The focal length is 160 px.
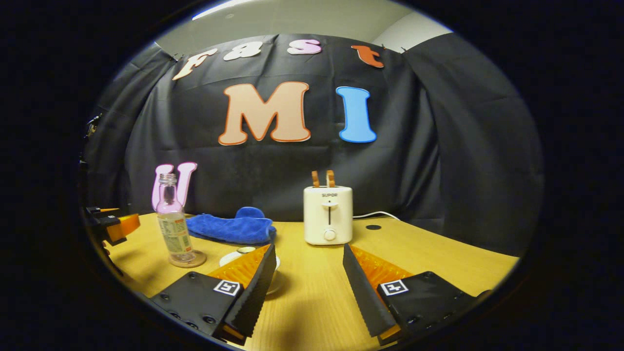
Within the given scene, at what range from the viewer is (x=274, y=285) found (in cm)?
18.0

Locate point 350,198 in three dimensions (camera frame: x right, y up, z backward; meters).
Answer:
(0.094, -0.055, -0.380)

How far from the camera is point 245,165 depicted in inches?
23.79

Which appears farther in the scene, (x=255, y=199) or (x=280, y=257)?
(x=255, y=199)

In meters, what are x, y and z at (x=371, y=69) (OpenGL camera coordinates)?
(0.335, 0.713, -0.643)

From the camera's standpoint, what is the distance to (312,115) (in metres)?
0.607

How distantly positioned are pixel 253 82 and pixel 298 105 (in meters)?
0.273

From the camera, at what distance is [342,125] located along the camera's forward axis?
61.9 centimetres

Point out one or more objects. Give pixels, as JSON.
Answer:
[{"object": "round coaster", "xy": [187, 259]}]

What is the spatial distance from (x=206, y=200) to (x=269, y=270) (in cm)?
66.4

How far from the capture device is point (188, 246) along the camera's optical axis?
0.213 meters

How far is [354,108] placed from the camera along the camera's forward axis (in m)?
0.616

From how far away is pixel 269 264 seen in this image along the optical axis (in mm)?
111

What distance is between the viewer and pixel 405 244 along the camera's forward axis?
1.046 feet

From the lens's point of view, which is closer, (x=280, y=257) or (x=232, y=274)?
(x=232, y=274)

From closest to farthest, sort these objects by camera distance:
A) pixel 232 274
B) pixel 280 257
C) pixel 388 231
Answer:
pixel 232 274, pixel 280 257, pixel 388 231

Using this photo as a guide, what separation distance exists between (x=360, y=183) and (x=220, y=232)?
21.15 inches

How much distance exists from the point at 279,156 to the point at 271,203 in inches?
8.72
